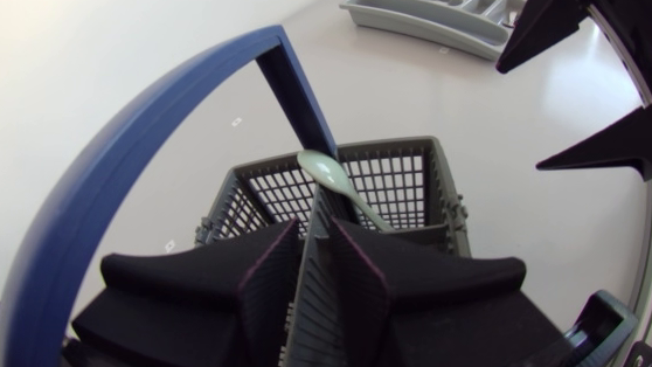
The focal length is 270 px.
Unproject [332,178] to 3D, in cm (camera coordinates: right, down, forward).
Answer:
(0.4, -0.3, 15.5)

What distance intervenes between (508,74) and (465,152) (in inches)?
6.90

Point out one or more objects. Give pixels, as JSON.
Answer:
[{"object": "green spoon", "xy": [341, 188]}]

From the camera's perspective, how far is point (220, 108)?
0.478 meters

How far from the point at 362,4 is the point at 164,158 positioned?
1.770 ft

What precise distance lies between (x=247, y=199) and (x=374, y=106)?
0.226m

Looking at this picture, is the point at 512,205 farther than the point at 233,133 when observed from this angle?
No

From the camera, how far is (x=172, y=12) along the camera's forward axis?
44.8 cm

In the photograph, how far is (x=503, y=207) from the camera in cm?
22.1

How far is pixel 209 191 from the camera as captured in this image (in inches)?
14.07

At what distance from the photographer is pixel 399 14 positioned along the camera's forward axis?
38.1cm

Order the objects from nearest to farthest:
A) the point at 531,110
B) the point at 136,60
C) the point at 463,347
the point at 463,347, the point at 531,110, the point at 136,60

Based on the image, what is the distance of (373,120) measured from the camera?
334 millimetres

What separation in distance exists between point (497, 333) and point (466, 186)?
0.806 feet

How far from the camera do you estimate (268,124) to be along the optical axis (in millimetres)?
397

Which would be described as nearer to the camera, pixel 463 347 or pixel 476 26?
pixel 463 347

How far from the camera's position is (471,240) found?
218 mm

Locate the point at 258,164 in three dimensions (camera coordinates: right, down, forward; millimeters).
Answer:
(-50, -14, 191)
